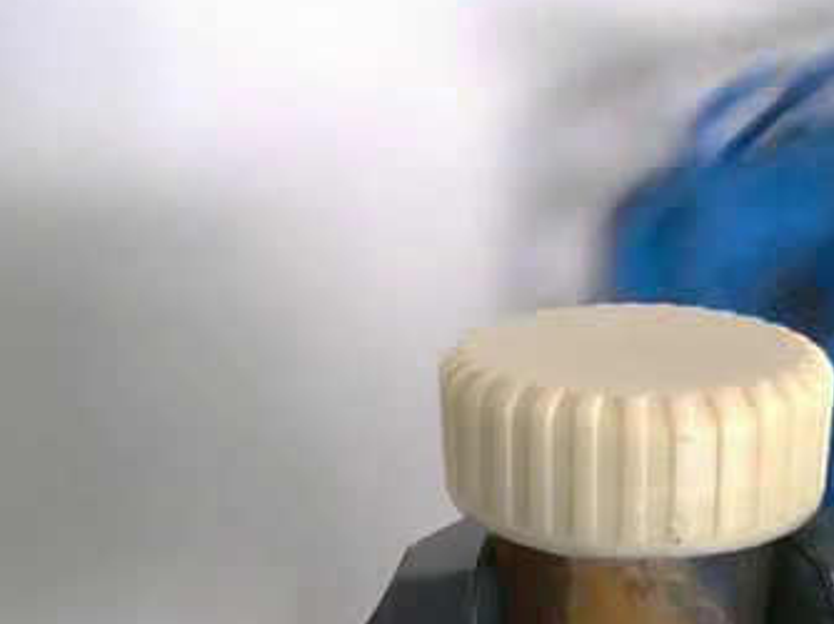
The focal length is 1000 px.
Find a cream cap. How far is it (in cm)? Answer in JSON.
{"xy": [640, 423], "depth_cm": 7.0}
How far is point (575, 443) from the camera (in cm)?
7.1
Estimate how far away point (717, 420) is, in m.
0.07
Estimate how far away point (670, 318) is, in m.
0.09
